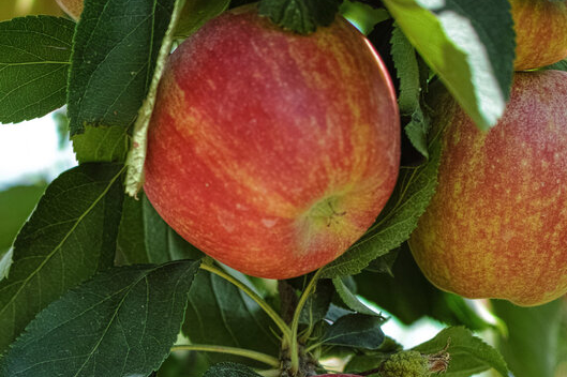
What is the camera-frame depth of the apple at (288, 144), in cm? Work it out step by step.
Opposite edges: (254, 12), (254, 278)
True span across the line of sight: about 7.7 cm
Span in pixels = 278 - 12 = 266 px
Focal length: about 1960 px
Distance from the camera = focal length * true span / span in pixels = 1960 * 7.7 / 266 = 56.7 cm
